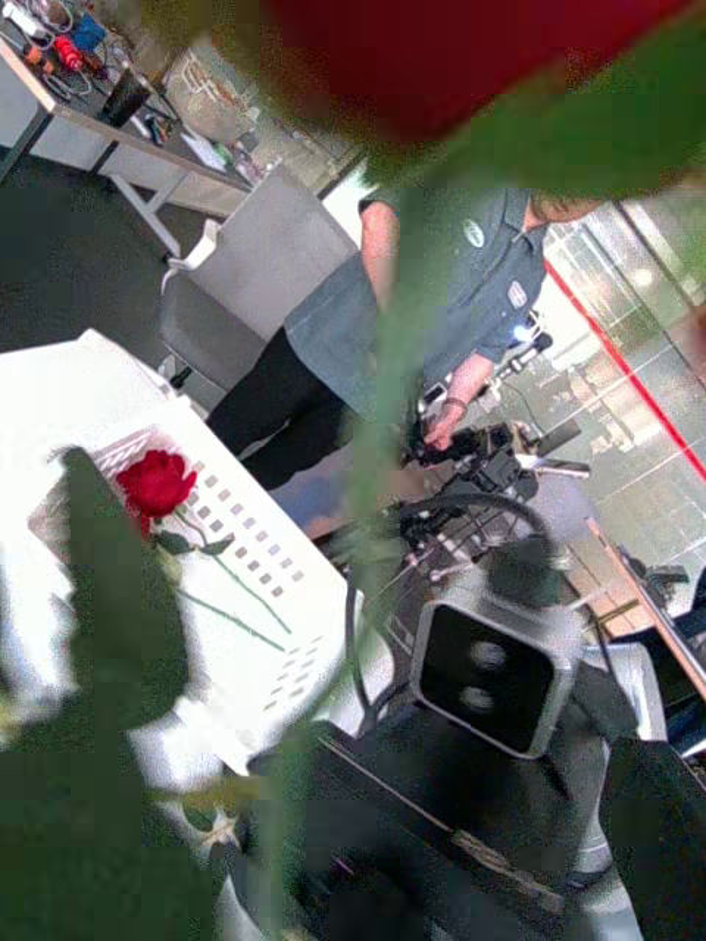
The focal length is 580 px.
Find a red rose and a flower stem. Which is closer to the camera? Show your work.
Red rose: at (153, 485), depth ≈ 68.9 cm
Flower stem: at (271, 644), depth ≈ 75.9 cm
Compare the depths: 68.9 < 75.9
Closer to the camera: red rose
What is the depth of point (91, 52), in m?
1.796
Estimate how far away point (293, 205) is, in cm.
199.3
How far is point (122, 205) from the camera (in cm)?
320.3
